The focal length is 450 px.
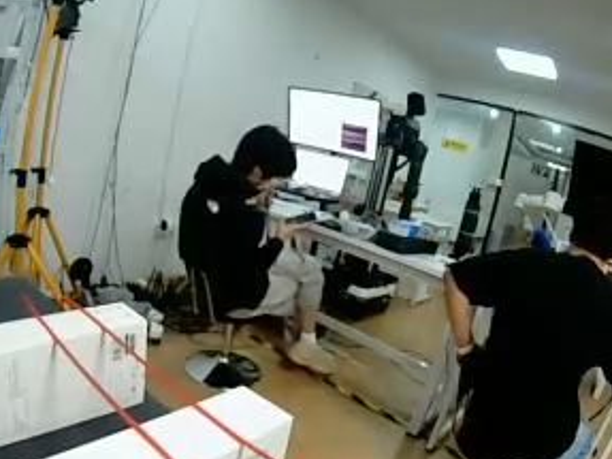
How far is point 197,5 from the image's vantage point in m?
2.781

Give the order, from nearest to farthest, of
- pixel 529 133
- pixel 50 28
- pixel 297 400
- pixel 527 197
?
1. pixel 50 28
2. pixel 297 400
3. pixel 527 197
4. pixel 529 133

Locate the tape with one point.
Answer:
[133, 413]

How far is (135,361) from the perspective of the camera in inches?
18.27

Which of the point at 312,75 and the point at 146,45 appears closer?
the point at 146,45

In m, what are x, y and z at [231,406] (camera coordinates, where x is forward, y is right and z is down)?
(0.344, -0.061, 0.144)

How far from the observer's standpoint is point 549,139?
5162 mm

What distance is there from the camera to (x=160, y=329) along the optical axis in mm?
2190

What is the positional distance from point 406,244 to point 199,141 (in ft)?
5.972

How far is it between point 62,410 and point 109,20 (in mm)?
2571

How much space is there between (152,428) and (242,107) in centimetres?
328.7

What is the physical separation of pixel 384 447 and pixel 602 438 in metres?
1.529

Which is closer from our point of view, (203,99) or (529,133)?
(203,99)

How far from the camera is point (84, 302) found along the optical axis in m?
2.015

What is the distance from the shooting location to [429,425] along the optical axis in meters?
1.914

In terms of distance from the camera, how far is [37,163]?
212.7cm

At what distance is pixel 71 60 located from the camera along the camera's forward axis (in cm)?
218.8

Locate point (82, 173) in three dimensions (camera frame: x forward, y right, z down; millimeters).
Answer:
(2433, -1312, -372)
